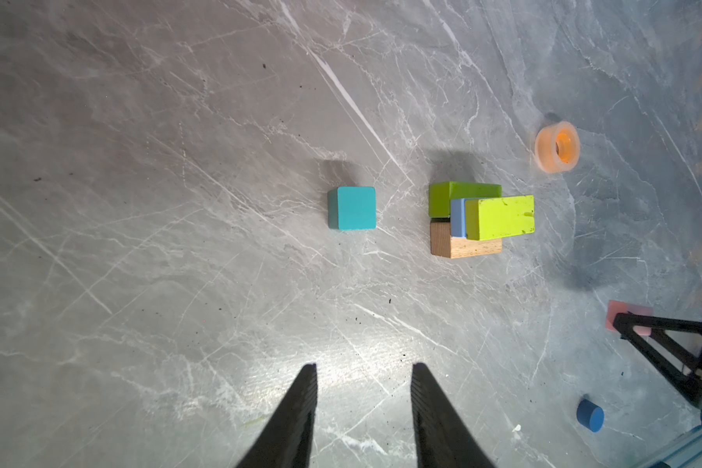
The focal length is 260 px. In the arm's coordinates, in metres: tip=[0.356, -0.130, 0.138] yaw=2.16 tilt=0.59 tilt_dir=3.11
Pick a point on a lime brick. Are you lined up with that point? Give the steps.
Lime brick: pixel (500, 217)
Going straight down, the gripper lands at: (305, 298)
Error right in the image: about 0.142 m
Error up in the image: about 0.061 m
Image right, in the arm's axes = (cos(yaw), sin(yaw)) = (cos(2.16), sin(2.16)) = (-0.556, 0.831)
Image up, in the arm's axes = (-sin(yaw), cos(yaw)) = (-0.831, -0.556)
Move = error right * image right + error up * image up = 0.142 * (-0.556, 0.831) + 0.061 * (-0.831, -0.556) = (-0.130, 0.084) m
Goal = tip + move = (0.356, -0.130) + (-0.130, 0.084) = (0.226, -0.046) m
Distance to move = sqrt((-0.130)^2 + 0.084^2) = 0.155 m
Lined up (within 0.02 m)? 0.155 >= 0.02, so no
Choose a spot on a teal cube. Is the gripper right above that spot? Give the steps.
Teal cube: pixel (351, 208)
Going straight down, the gripper lands at: (305, 298)
Error right in the image: about 0.028 m
Error up in the image: about 0.067 m
Image right, in the arm's axes = (cos(yaw), sin(yaw)) = (cos(2.16), sin(2.16)) = (-0.556, 0.831)
Image up, in the arm's axes = (-sin(yaw), cos(yaw)) = (-0.831, -0.556)
Move = error right * image right + error up * image up = 0.028 * (-0.556, 0.831) + 0.067 * (-0.831, -0.556) = (-0.071, -0.014) m
Goal = tip + move = (0.356, -0.130) + (-0.071, -0.014) = (0.285, -0.144) m
Distance to move = sqrt((-0.071)^2 + (-0.014)^2) = 0.072 m
Lined up (within 0.02 m)? 0.072 >= 0.02, so no
